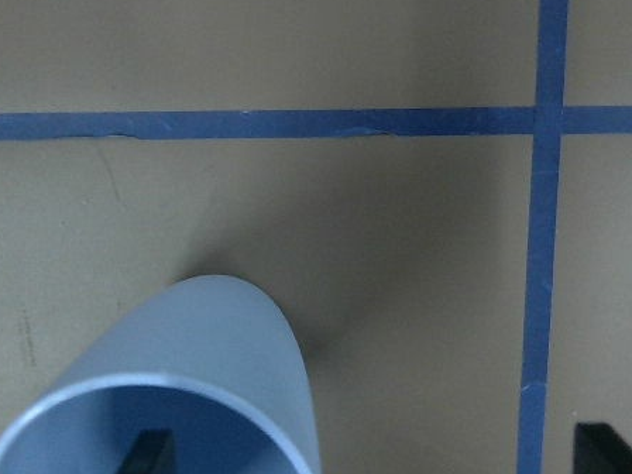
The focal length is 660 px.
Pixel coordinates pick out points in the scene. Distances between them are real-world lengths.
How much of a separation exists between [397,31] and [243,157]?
0.07 metres

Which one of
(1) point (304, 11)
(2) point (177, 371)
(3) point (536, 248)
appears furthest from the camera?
(3) point (536, 248)

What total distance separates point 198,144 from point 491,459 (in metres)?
0.17

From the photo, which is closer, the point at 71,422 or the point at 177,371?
the point at 177,371

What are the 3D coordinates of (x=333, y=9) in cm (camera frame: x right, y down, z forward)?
(0.6, -7.7, 21.9)

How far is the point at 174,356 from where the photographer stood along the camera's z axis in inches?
6.26

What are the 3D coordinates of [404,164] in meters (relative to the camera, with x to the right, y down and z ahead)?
(0.031, -0.026, 0.233)

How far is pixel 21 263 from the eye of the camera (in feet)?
0.80

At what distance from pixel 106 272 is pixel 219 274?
4.1 centimetres

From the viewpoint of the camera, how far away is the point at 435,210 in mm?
237

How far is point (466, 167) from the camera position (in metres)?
0.23

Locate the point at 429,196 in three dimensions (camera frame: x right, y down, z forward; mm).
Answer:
(41, -15, 236)

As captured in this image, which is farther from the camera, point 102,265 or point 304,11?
point 102,265

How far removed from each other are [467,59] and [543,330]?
0.345 ft

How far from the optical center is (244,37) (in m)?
0.22

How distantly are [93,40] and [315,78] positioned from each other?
77 millimetres

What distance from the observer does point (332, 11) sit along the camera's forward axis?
0.720 feet

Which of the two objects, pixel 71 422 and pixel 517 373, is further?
pixel 517 373

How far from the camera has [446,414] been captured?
0.26 m

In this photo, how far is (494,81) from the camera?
0.739 feet

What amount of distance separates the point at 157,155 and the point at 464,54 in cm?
11.3

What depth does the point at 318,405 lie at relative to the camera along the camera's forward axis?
257 mm

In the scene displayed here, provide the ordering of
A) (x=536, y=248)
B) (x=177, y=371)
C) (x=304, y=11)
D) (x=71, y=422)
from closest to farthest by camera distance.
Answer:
(x=177, y=371)
(x=71, y=422)
(x=304, y=11)
(x=536, y=248)
